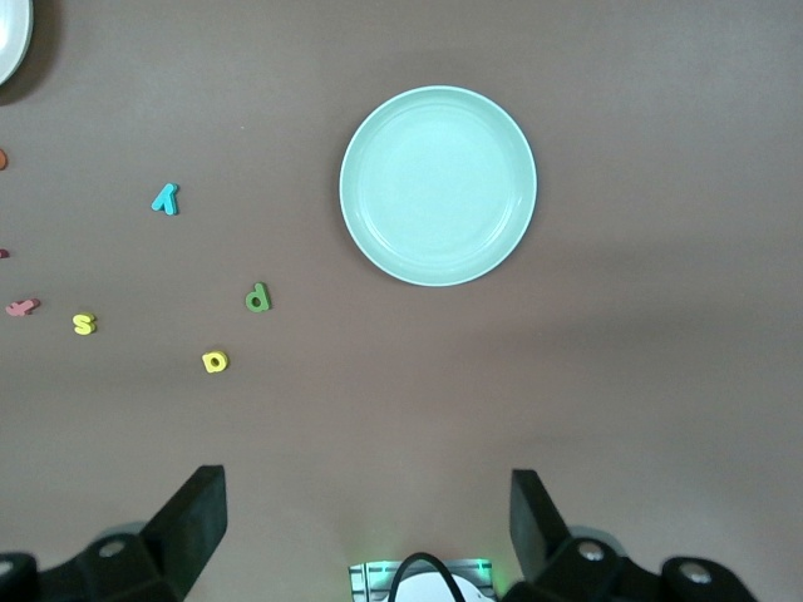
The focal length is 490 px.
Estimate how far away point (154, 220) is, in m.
0.53
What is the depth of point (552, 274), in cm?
54.4
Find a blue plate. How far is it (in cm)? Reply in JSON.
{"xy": [439, 187], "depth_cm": 51.0}
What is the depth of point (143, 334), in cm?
56.8
